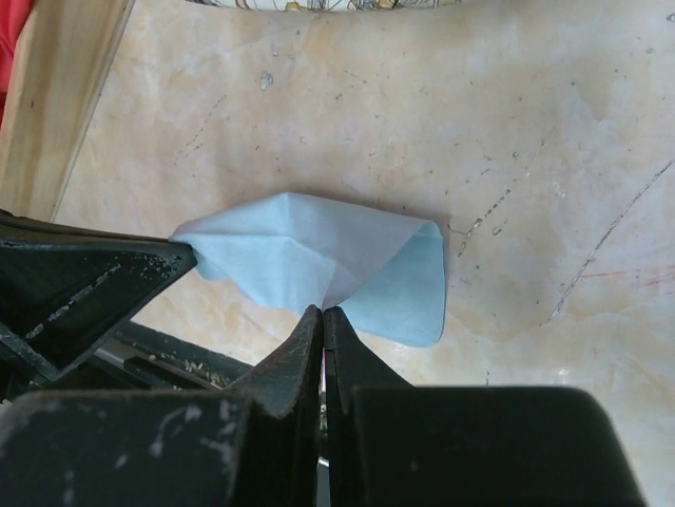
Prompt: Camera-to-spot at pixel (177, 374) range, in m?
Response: 0.341 m

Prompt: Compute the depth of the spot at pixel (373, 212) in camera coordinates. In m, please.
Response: 0.177 m

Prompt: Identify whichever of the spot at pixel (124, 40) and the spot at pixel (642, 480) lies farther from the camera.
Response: the spot at pixel (124, 40)

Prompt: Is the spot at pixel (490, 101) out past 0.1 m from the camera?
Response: yes

